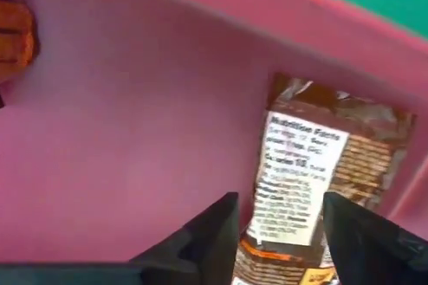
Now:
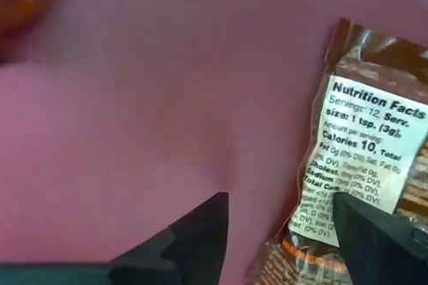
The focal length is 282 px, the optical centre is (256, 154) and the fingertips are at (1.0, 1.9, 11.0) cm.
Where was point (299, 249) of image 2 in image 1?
[254, 247]
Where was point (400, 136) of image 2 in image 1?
[323, 154]
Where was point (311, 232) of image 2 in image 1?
[264, 235]
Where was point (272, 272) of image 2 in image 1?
[236, 264]
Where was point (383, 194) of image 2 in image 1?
[314, 197]
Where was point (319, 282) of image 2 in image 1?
[271, 270]
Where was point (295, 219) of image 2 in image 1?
[250, 225]
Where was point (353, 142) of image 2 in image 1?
[290, 161]
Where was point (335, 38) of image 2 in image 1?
[272, 85]
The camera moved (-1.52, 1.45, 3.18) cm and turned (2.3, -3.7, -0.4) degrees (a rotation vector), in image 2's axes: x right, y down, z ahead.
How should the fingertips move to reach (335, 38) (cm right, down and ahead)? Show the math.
Same point in image 1: (272, 85)
Lens distortion: small
With the camera's turn undone = (272, 85) rotated by (-2.3, 3.7, 0.4) degrees = (291, 97)
Shift in y = 97 - 38 = 59 px
Pixels from centre = 97 - 154 = -57 px
Depth = (focal length * move down - pixels from centre * move ahead) / shift = (282 * 1.45 - (-57) * 3.18) / 59 = (408.9 - (-181.26)) / 59 = 590.16 / 59 = 10.0 cm
Right of the camera = (x - centre x) * depth / focal length = (335 - 256) * 10.0 / 282 = 2.8 cm
Down from the camera = (y - centre y) * depth / focal length = (38 - 154) * 10.0 / 282 = -4.1 cm
Offset = (right, down, depth) - fingertips = (2.8, -4.1, 10.0) - (1.0, 1.9, 11.0) = (1.8, -6.0, -1.0) cm
Would the fingertips close on that exact spot? no
